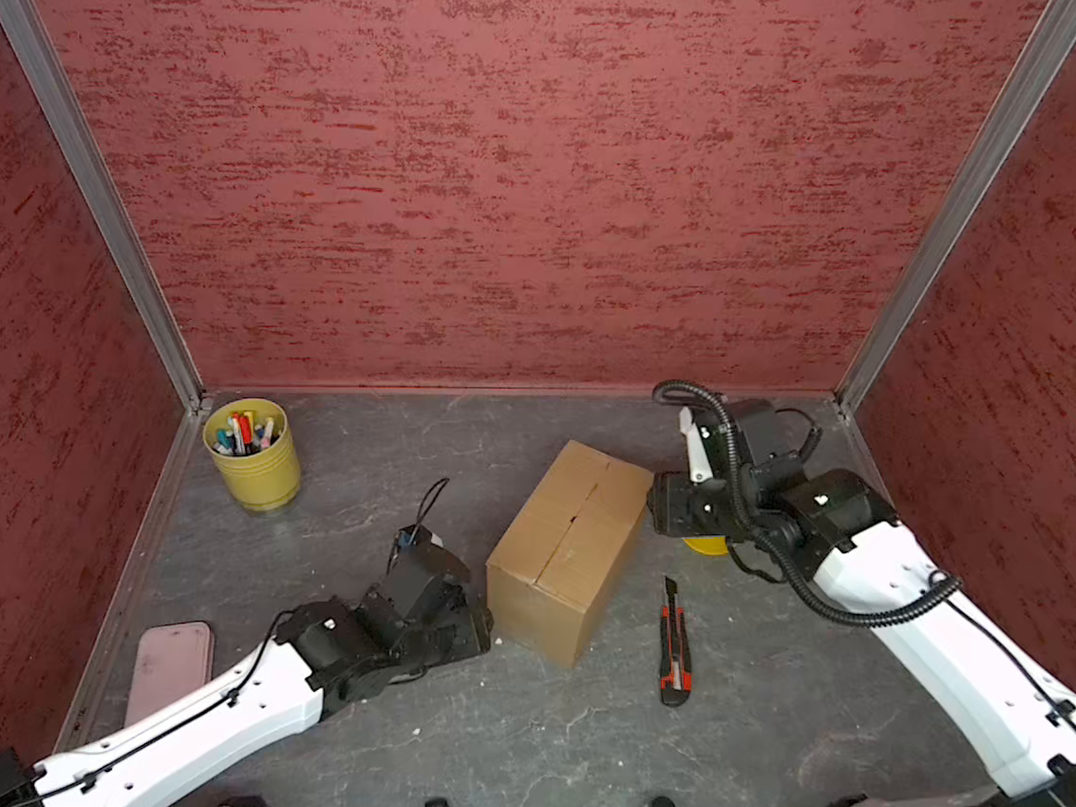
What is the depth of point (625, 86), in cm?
84.9
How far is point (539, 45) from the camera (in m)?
0.81
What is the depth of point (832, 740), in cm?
86.2
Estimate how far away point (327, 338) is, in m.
1.17
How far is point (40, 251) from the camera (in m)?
0.86
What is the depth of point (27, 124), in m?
0.83
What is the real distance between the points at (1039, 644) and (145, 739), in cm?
98.0
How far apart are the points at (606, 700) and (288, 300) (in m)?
0.77
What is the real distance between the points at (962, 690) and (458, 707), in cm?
57.9
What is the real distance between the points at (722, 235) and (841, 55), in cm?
25.6
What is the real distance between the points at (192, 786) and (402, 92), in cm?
78.6
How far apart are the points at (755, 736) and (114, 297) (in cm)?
108.3
